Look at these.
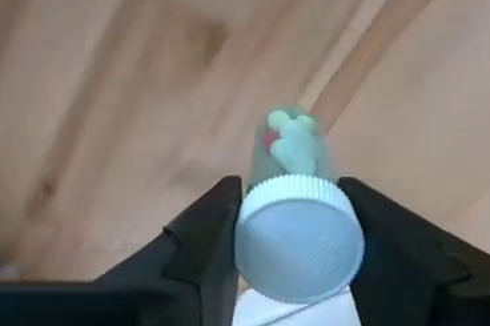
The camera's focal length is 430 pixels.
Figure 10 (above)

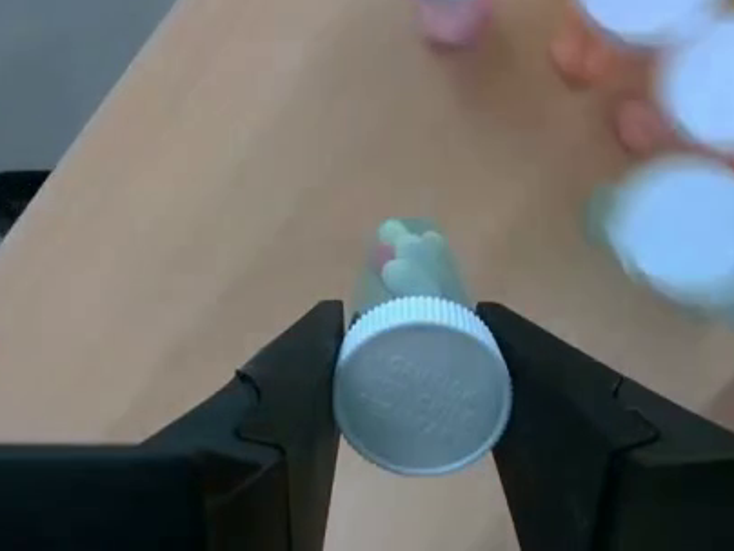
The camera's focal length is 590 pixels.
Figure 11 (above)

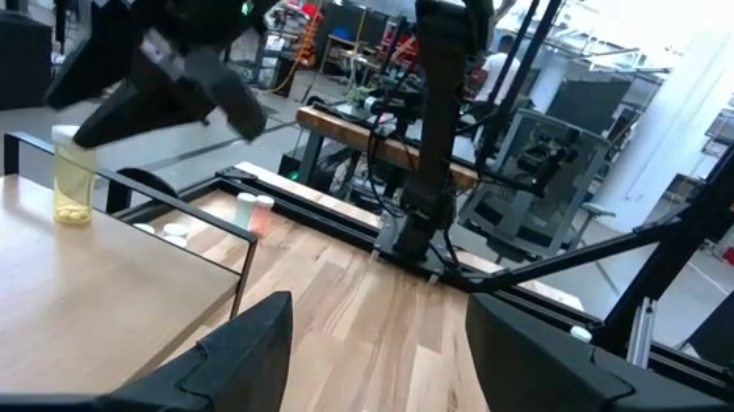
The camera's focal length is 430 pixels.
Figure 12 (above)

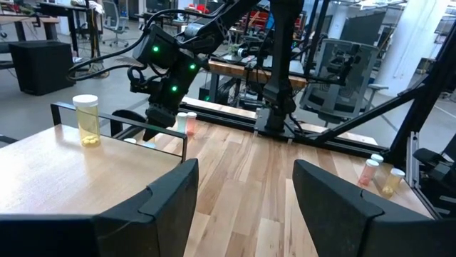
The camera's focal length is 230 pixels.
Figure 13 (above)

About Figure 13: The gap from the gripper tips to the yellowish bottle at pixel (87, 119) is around 25 centimetres.
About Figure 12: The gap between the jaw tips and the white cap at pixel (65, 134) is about 26 centimetres.
